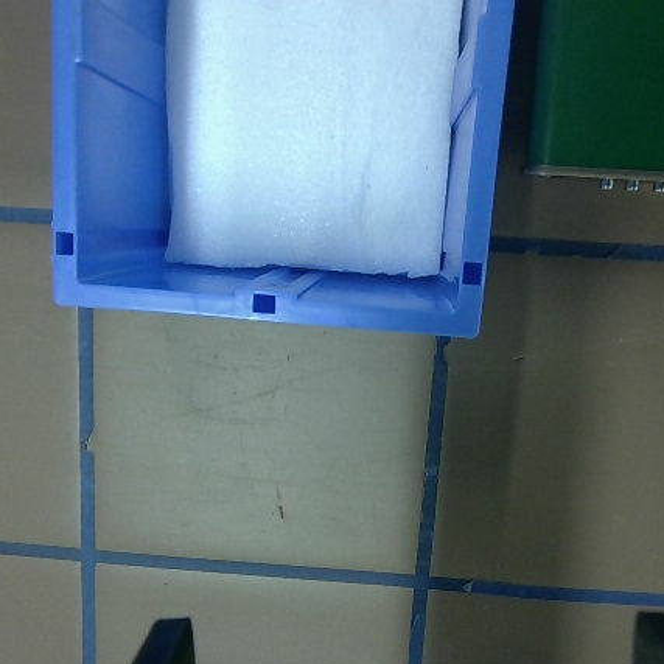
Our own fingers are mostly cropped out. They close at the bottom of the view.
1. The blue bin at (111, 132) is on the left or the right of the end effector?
left
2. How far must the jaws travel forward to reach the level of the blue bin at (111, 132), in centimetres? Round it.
22 cm
